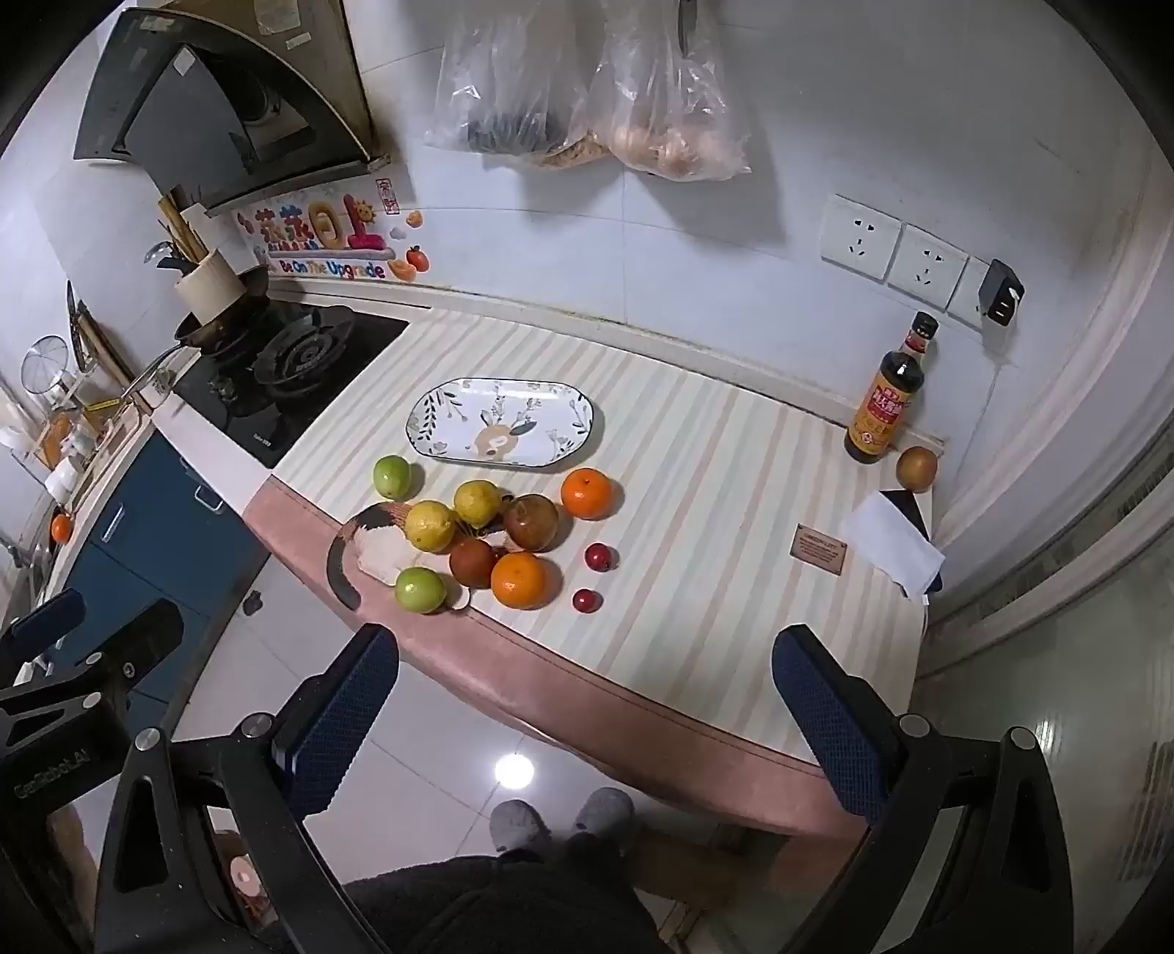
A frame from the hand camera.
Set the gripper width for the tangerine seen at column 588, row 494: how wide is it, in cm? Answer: approx. 6.1 centimetres
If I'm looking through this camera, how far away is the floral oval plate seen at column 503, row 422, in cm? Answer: approx. 63.8 centimetres
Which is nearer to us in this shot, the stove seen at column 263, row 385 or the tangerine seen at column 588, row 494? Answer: the tangerine
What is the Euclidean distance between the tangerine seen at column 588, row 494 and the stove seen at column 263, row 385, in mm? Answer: approx. 763 millimetres
